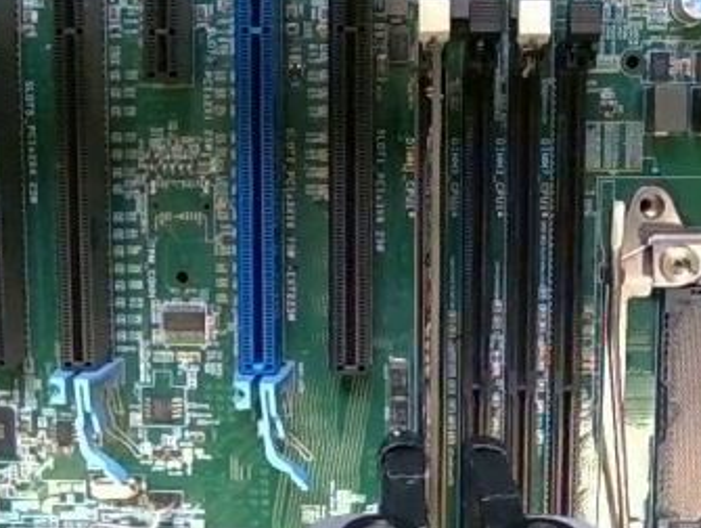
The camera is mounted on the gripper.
Looking at this photo, what's the depth of pixel <122, 227>?
approximately 0.193 meters
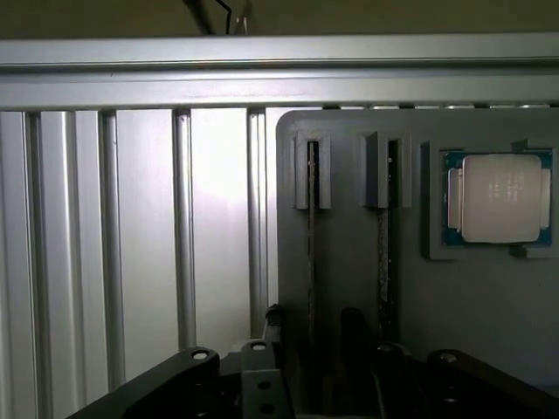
Looking at this photo, what's the depth of pixel <80, 256>?
approximately 0.185 meters
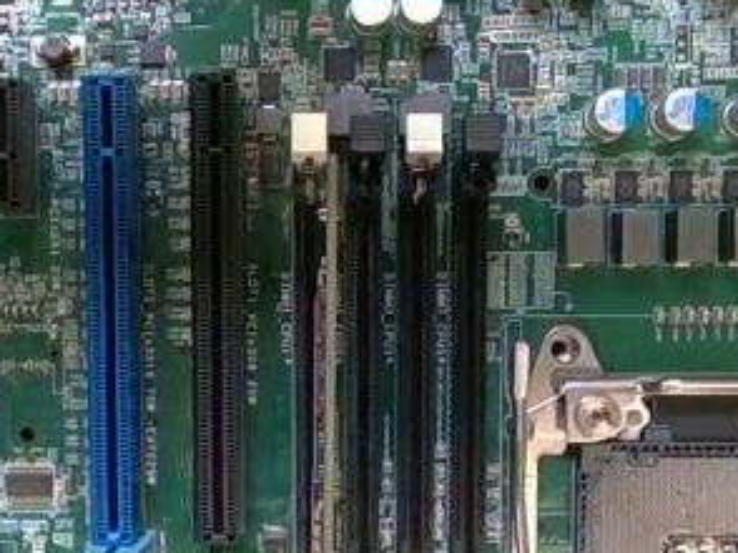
Looking at this photo, what's the depth of pixel <673, 418>?
approximately 0.199 meters
